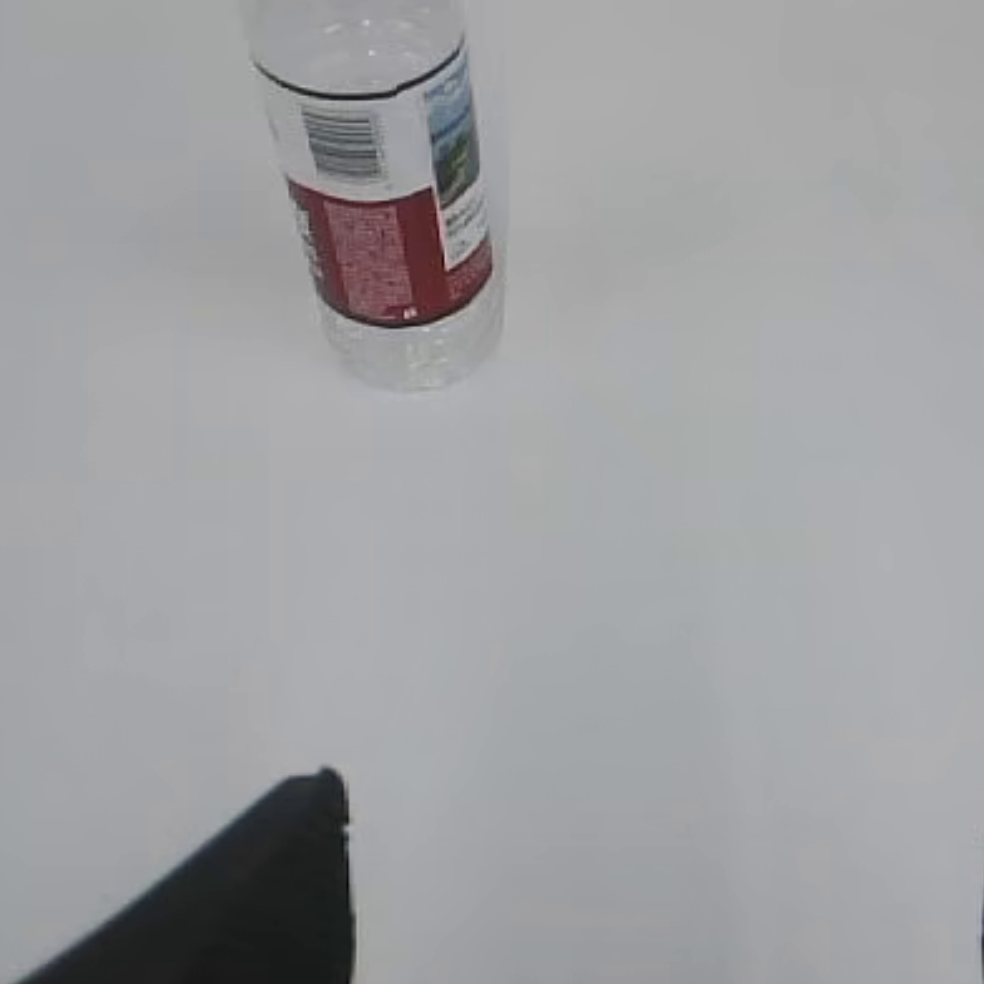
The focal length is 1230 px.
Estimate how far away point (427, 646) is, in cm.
38.1
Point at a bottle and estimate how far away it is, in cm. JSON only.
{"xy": [382, 199], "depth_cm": 37.2}
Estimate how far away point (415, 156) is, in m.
0.364
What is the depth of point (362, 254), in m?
0.389
